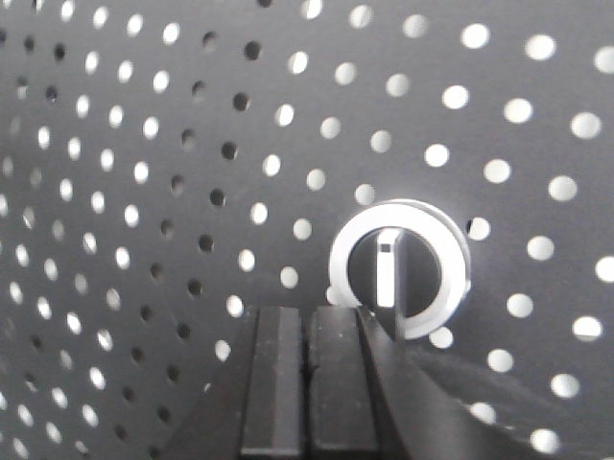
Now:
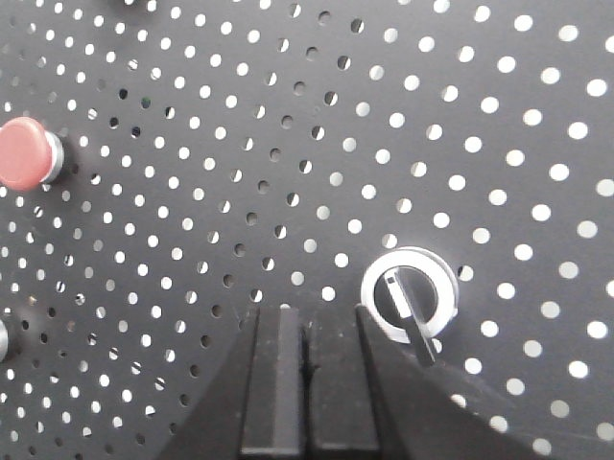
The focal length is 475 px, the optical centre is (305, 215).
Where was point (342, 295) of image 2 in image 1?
[308, 277]
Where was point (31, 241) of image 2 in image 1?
out of view
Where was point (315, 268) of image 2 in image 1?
[268, 244]
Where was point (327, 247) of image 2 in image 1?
[282, 213]
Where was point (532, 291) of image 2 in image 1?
[581, 245]
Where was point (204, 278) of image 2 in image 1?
[127, 273]
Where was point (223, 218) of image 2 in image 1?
[141, 189]
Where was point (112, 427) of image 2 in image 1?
out of view
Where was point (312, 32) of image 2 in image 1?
out of view
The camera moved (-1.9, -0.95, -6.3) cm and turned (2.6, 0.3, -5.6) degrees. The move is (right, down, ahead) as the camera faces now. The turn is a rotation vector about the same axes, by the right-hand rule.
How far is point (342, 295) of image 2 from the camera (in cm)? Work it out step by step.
Match in image 1: (308, 277)
Lens distortion: small
Without the rotation = (308, 277) rotated by (-2.6, -0.3, 5.6) degrees = (298, 299)
Parallax in x = 298 - 342 = -44 px
Pixels from centre = 298 - 305 = -7 px
Depth = (focal length * move right - pixels from centre * move ahead) / parallax = (475 * (-1.9) - (-7) * (-6.3)) / (-44) = (-902.5 - 44.1) / (-44) = -946.6 / (-44) = 21.5 cm
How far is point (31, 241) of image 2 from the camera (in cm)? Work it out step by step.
Match in image 1: out of view, so can't triangulate
Depth by eye ~ 28.9 cm
